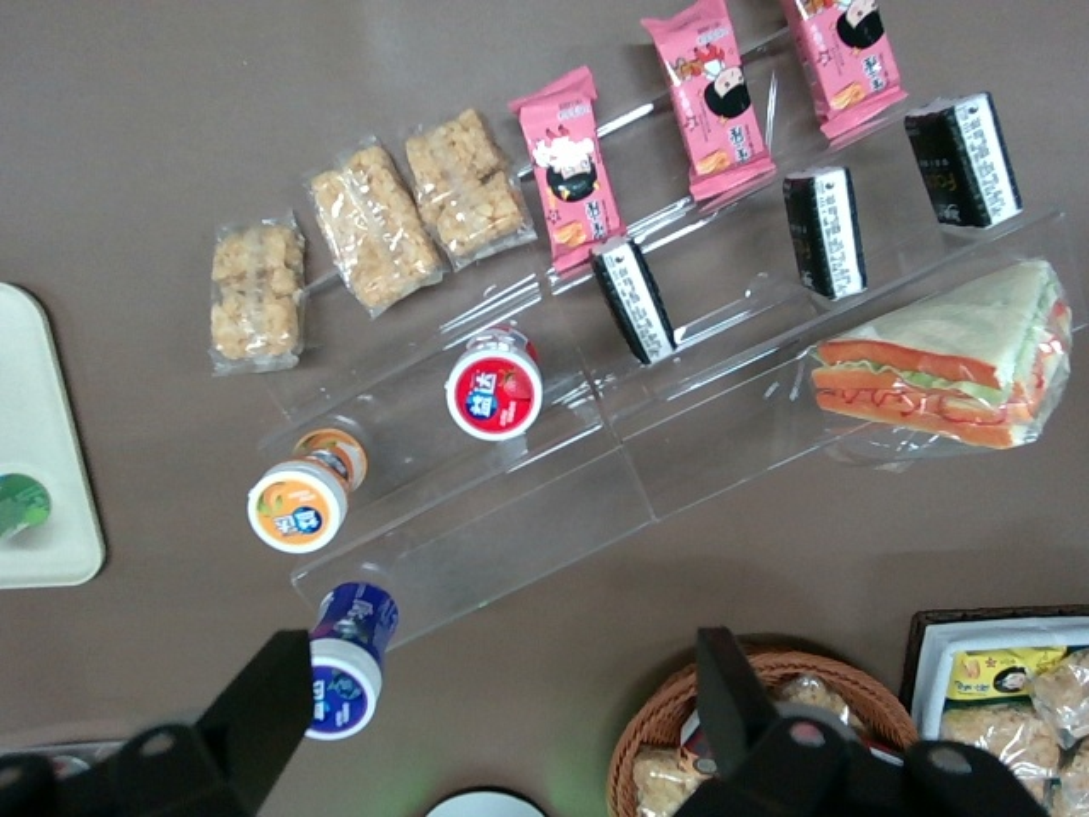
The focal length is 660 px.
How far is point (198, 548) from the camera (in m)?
0.581
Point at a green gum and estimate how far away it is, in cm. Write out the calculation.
Position in the image: (21, 504)
Endpoints: (26, 475), (26, 530)
Size in pixels = 530 - 475 = 55 px
Real size ~ 4.6 cm
Distance = focal length * real size / size in pixels = 660 * 4.6 / 55 = 55.2 cm
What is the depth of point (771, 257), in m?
0.524
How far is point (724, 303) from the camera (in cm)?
53.3
